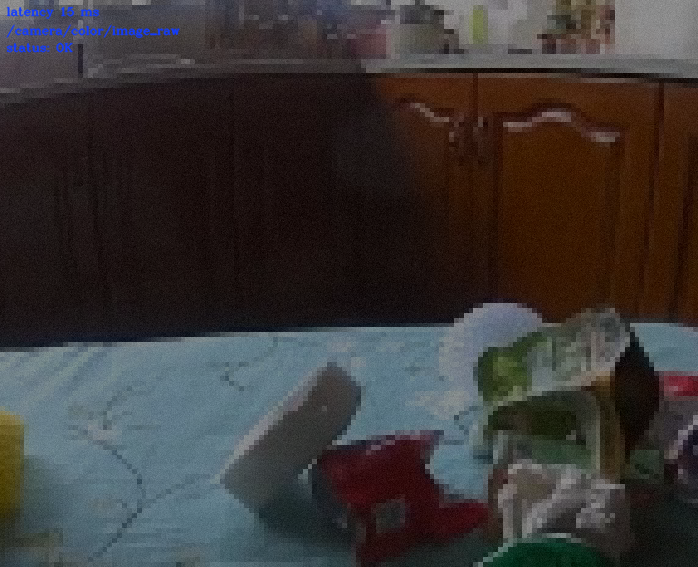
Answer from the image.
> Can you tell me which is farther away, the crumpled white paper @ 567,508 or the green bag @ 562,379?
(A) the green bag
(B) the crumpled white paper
(A) the green bag
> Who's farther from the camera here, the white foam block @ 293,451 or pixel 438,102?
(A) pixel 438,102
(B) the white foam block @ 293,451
(A) pixel 438,102
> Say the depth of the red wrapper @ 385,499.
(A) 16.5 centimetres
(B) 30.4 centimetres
(B) 30.4 centimetres
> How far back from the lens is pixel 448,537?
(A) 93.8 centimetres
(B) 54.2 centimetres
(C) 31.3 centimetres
(C) 31.3 centimetres
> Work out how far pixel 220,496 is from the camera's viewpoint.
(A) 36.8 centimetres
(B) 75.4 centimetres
(A) 36.8 centimetres
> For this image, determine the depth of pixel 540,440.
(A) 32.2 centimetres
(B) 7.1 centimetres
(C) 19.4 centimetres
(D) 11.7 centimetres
(A) 32.2 centimetres
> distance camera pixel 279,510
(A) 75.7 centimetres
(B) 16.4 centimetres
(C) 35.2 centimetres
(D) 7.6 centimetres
(C) 35.2 centimetres
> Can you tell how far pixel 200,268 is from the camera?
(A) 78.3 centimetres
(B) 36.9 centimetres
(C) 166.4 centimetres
(C) 166.4 centimetres
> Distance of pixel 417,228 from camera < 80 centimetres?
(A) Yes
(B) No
(B) No
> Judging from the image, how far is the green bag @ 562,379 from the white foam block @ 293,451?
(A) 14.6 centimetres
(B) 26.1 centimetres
(A) 14.6 centimetres
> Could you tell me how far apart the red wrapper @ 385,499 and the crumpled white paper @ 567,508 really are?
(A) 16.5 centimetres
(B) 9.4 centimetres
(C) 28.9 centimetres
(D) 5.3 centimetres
(B) 9.4 centimetres
